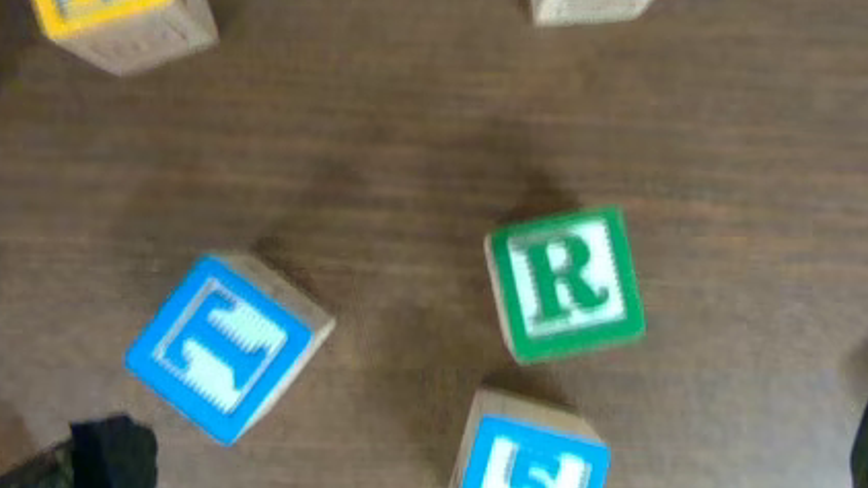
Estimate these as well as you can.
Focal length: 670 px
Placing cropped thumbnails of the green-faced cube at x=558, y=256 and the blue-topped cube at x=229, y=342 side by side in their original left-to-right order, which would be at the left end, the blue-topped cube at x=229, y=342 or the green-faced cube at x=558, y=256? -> the blue-topped cube
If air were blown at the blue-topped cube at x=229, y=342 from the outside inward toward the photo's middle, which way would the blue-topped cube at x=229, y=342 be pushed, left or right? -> right
